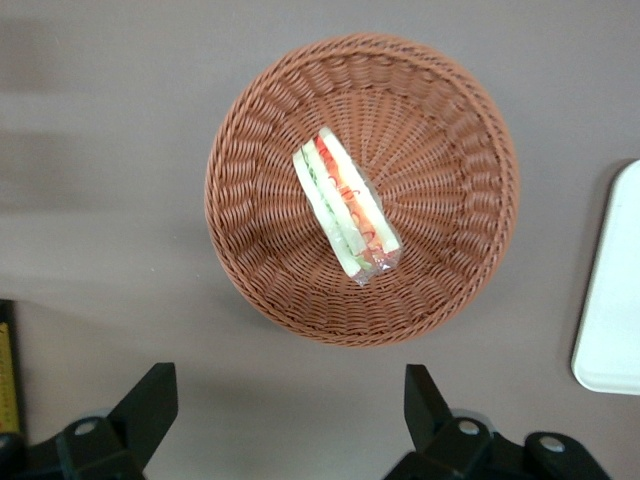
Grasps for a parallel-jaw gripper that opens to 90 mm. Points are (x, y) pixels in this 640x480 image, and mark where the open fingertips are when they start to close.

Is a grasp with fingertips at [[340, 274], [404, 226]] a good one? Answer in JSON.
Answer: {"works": true}

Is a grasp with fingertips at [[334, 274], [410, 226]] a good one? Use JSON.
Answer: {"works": true}

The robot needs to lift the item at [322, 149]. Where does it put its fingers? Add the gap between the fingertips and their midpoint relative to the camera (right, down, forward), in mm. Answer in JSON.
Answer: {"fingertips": [[313, 253], [395, 186]], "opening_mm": 88, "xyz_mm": [26, -20, 325]}

